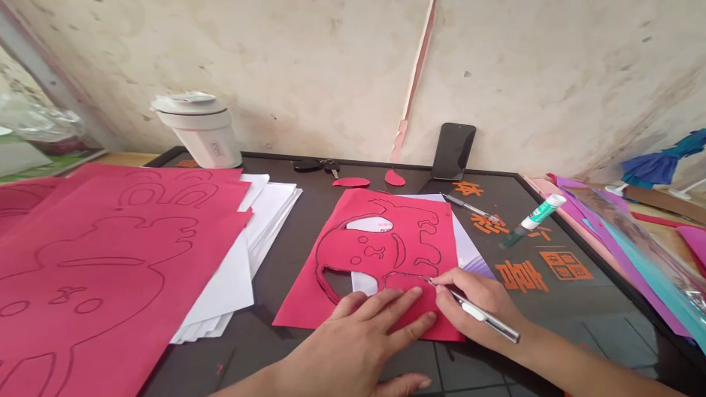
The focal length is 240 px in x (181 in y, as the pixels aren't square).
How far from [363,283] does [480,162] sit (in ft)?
1.498

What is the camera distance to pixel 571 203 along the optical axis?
440 millimetres

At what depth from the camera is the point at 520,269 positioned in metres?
0.311

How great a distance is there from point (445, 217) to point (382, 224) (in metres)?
0.118

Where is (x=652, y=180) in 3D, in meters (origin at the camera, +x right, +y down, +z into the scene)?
(0.732, -0.063, 0.436)

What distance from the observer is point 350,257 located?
12.87 inches

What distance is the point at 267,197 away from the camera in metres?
0.435

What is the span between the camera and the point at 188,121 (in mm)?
426

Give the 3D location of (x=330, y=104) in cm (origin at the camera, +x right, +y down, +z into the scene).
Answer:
(-3.7, -23.0, 46.5)

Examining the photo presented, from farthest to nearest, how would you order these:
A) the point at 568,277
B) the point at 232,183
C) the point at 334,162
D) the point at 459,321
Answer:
the point at 334,162 > the point at 232,183 > the point at 568,277 > the point at 459,321

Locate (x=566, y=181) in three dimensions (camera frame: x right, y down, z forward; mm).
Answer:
(577, -64, 536)

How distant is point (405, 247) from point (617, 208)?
0.549 meters

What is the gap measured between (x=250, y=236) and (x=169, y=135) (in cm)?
36.4

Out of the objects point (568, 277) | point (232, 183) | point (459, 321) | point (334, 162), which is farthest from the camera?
point (334, 162)

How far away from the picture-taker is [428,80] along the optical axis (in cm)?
41.0

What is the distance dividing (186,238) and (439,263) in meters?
0.340

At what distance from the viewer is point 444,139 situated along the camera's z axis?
1.557 feet

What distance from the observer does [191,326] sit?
10.43 inches

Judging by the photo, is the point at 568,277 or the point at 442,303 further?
the point at 568,277

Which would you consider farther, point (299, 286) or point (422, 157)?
point (422, 157)

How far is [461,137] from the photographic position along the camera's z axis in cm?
46.7

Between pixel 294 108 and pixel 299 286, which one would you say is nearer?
pixel 299 286

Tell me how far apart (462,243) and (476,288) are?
144 mm
